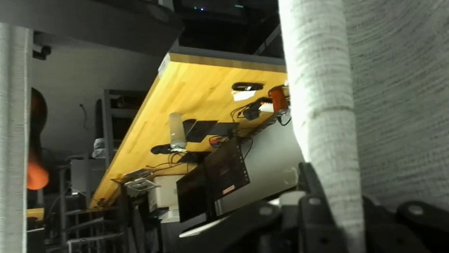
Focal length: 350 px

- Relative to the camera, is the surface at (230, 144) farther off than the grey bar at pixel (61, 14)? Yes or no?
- Yes
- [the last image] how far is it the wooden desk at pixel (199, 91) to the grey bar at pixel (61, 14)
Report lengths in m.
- Taking depth into account, the wooden desk at pixel (199, 91) and the grey bar at pixel (61, 14) are 1.60 m apart.
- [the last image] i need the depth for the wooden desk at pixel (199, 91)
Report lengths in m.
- The camera sees the wooden desk at pixel (199, 91) at a depth of 1.82 m.
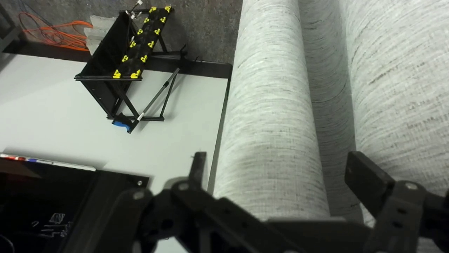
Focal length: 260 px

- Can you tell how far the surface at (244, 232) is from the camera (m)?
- The z-distance from the camera to the surface at (244, 232) is 0.08 m.
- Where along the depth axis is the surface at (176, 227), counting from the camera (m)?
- Along the camera's viewing axis, the surface at (176, 227) is 0.12 m out.
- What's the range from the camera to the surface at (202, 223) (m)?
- The range from the camera to the surface at (202, 223) is 0.09 m.
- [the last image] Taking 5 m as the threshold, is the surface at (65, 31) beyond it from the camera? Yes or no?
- No
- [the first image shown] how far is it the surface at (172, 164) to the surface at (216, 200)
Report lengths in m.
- A straight line from the surface at (172, 164) to the surface at (216, 200) would be 0.62 m long.
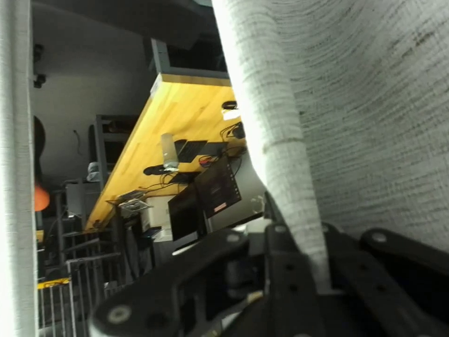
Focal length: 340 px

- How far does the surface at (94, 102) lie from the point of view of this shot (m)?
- The camera sees the surface at (94, 102) at a depth of 2.94 m.
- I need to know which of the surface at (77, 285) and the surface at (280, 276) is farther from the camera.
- Of the surface at (77, 285) and the surface at (280, 276), the one farther from the camera is the surface at (77, 285).
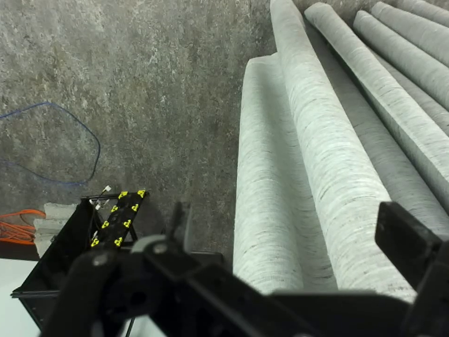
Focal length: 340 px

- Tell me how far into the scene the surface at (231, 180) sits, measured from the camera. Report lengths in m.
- The camera's distance to the surface at (231, 180) comes out to 1.76 m.
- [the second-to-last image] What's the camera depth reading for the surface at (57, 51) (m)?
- The picture puts the surface at (57, 51) at a depth of 2.31 m.
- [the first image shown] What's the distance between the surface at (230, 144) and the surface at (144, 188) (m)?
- Measured point to point, the surface at (230, 144) and the surface at (144, 188) are 1.29 m apart.
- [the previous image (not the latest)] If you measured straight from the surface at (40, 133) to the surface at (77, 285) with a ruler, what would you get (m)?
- Going straight from the surface at (40, 133) to the surface at (77, 285) covers 2.52 m.
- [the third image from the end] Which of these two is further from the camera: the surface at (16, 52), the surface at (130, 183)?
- Of the two, the surface at (16, 52) and the surface at (130, 183), the farther is the surface at (16, 52).
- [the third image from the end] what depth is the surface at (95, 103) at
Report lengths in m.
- The surface at (95, 103) lies at roughly 1.79 m from the camera.
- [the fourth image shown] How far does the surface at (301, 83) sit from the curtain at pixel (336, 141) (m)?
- The vector from the curtain at pixel (336, 141) to the surface at (301, 83) has a length of 0.17 m.
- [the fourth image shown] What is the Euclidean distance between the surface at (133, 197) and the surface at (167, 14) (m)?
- The surface at (133, 197) and the surface at (167, 14) are 0.92 m apart.
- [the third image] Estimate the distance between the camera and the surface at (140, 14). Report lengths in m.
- The depth of the surface at (140, 14) is 0.24 m.
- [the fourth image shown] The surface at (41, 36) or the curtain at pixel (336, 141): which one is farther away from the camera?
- Between the surface at (41, 36) and the curtain at pixel (336, 141), the more distant from the lens is the surface at (41, 36).
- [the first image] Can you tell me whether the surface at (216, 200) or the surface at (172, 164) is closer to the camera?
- Checking the surface at (216, 200) against the surface at (172, 164), the one with less depth is the surface at (216, 200).
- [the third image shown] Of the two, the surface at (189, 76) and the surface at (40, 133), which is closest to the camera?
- In the comparison between the surface at (189, 76) and the surface at (40, 133), the closer to the camera is the surface at (189, 76).
